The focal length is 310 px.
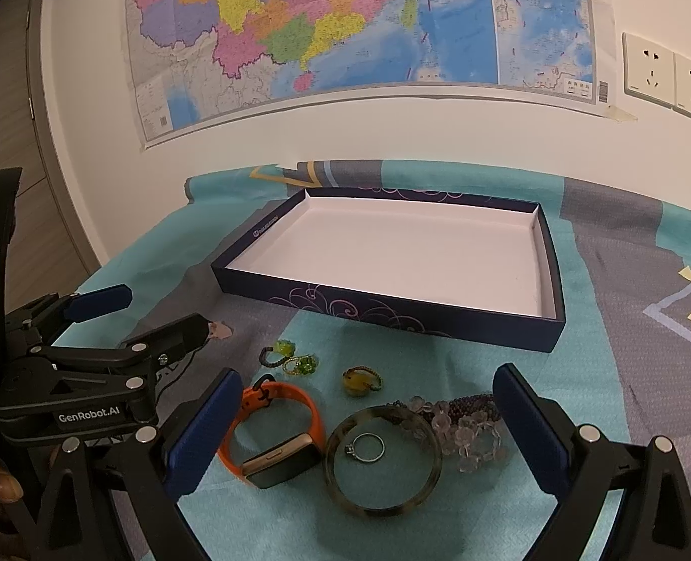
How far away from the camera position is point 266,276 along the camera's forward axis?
0.25 meters

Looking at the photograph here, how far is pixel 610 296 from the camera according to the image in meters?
0.20

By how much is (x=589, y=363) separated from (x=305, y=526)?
0.21m

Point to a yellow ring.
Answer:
[357, 381]

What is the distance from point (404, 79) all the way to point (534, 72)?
6.87 inches

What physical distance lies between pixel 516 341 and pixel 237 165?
0.55m

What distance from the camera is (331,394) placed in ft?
0.61

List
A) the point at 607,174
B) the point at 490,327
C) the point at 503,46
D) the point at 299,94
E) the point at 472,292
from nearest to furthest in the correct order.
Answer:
1. the point at 490,327
2. the point at 472,292
3. the point at 503,46
4. the point at 607,174
5. the point at 299,94

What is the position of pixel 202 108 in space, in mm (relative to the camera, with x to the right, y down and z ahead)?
(-287, -337, 492)

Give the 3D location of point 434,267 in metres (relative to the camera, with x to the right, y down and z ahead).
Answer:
(0.081, -0.011, 0.270)

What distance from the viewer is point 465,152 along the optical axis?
0.37 m

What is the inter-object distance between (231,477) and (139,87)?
2.691 ft

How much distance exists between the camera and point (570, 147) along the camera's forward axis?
0.968ft

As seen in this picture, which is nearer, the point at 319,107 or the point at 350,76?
the point at 350,76

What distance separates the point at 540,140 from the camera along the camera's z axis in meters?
0.31

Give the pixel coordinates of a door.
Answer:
(7, 138)

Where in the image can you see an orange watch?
[276,432]

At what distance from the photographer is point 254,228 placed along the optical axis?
0.33m

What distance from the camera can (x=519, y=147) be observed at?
331 millimetres

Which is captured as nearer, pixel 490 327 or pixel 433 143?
pixel 490 327

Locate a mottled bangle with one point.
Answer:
[382,462]
